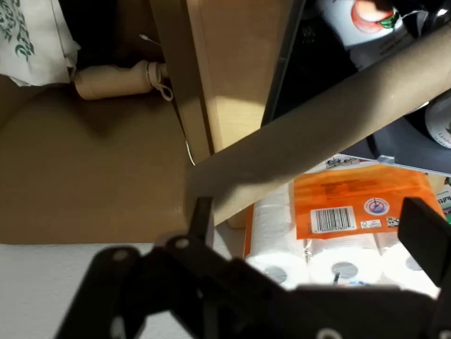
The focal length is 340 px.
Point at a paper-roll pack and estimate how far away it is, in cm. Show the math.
Position in the image: (274, 251)
Edges: (245, 248), (295, 235)
Span in pixels = sqrt((295 - 245)**2 + (248 - 235)**2) = 52 px
True span ~ 8.4 cm
Distance = focal length * true span / span in pixels = 340 * 8.4 / 52 = 54.9 cm
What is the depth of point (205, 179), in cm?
25.5
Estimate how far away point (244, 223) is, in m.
0.919
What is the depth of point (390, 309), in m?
0.088
